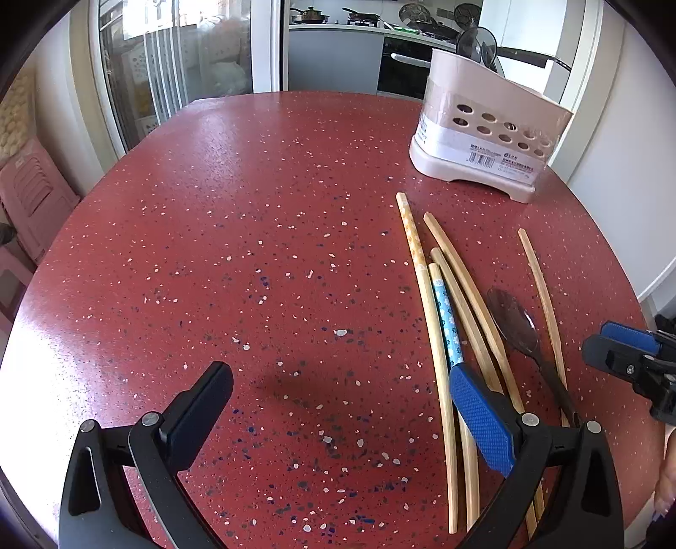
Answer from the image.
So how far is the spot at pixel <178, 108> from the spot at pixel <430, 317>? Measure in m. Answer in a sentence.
The spot at pixel <430, 317> lies at a distance from the spot at pixel <178, 108> of about 0.823 meters.

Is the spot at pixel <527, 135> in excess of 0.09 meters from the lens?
yes

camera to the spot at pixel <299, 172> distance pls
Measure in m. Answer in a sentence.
The picture puts the spot at pixel <299, 172> at a depth of 0.224 meters.

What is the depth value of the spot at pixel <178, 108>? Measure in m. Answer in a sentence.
The picture puts the spot at pixel <178, 108> at a depth of 0.502 meters.

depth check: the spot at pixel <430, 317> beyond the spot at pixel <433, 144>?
no

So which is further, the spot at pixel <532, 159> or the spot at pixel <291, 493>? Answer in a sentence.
Between the spot at pixel <532, 159> and the spot at pixel <291, 493>, the object deeper in the scene is the spot at pixel <532, 159>.

